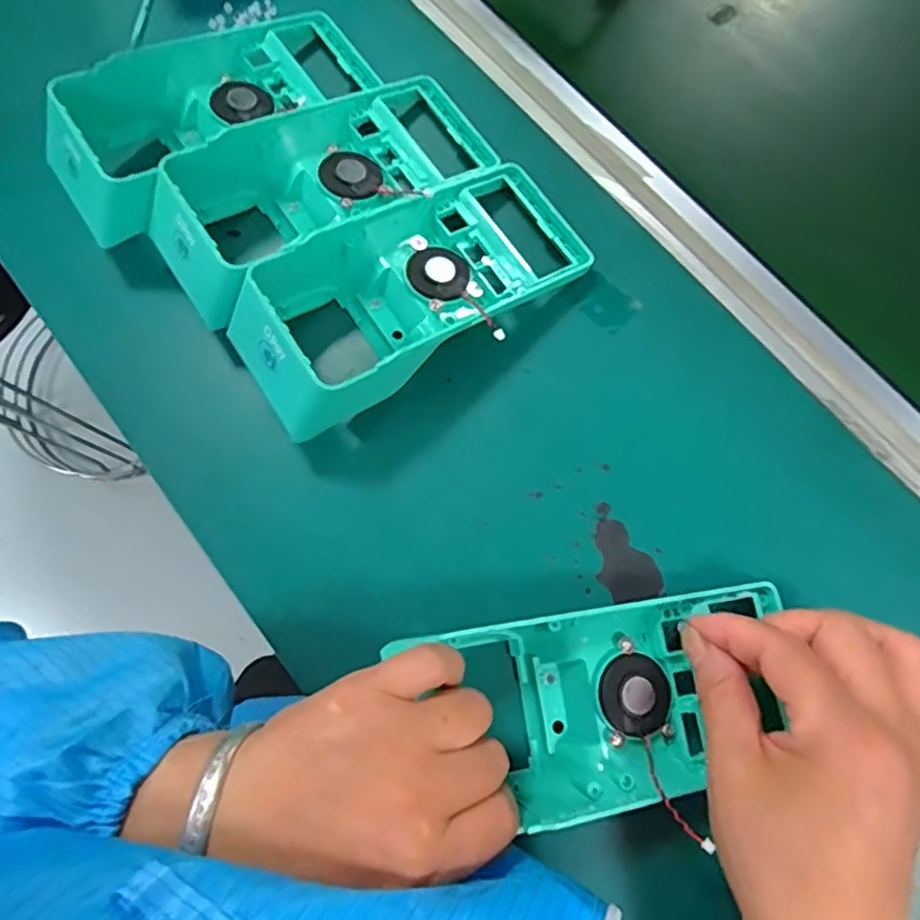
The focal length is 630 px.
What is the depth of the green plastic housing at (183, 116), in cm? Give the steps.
Edges: (60, 184), (325, 15)
Actual span ≈ 18.2 cm
Span in pixels = √((325 − 60)² + (184 − 15)²) = 314 px
Distance from the camera = focal length × actual span / span in pixels = 630 × 18.2 / 314 = 36.5 cm
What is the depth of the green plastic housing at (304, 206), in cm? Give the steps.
Edges: (164, 262), (444, 93)
Actual span ≈ 18.0 cm
Span in pixels = √((444 − 164)² + (262 − 93)²) = 327 px
Distance from the camera = focal length × actual span / span in pixels = 630 × 18.0 / 327 = 34.7 cm
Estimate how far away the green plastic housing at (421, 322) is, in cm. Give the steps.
Edges: (250, 373), (541, 190)
Actual span ≈ 18.1 cm
Span in pixels = √((541 − 250)² + (373 − 190)²) = 344 px
Distance from the camera = focal length × actual span / span in pixels = 630 × 18.1 / 344 = 33.1 cm
